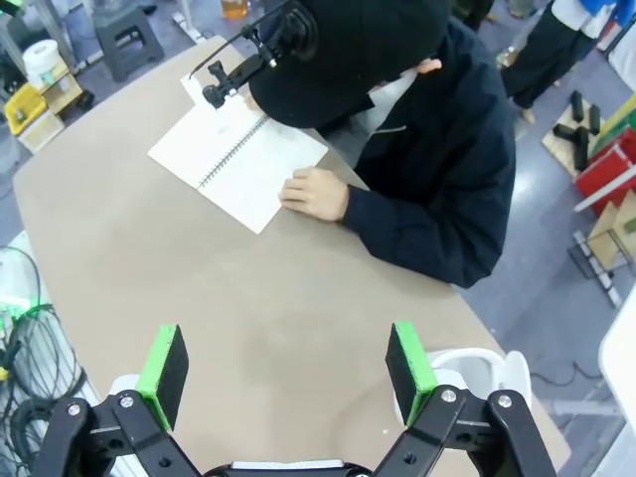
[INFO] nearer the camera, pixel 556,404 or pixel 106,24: pixel 556,404
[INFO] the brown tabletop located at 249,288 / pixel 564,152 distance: 79.8 in
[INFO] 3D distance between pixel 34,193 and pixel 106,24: 55.9 in
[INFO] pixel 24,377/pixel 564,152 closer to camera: pixel 24,377
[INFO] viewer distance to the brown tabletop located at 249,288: 22.8 in
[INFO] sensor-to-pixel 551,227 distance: 62.3 in
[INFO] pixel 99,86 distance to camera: 67.5 in
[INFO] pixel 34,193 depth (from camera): 25.2 in
